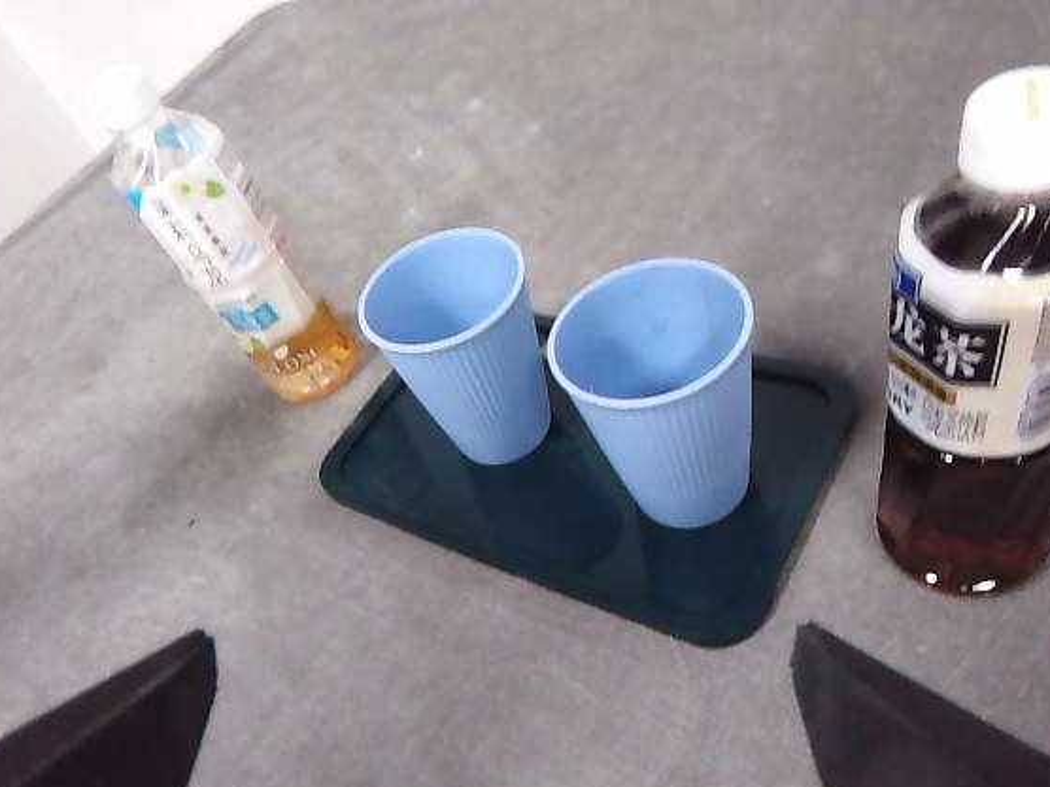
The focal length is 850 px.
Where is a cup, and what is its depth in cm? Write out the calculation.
Location: (650, 357)
Endpoints: (647, 513), (651, 260)
Size in the image = sqrt((651 - 647)**2 + (513 - 260)**2) = 253 px
Real size ~ 11.7 cm
Depth = focal length * real size / size in the image = 850 * 11.7 / 253 = 39.3 cm
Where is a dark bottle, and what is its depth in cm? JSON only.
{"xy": [990, 319], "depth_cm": 23.5}
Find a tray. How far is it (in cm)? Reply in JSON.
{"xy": [550, 518], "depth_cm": 43.4}
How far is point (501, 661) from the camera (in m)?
0.397
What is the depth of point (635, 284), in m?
0.372
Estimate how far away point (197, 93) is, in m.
0.902
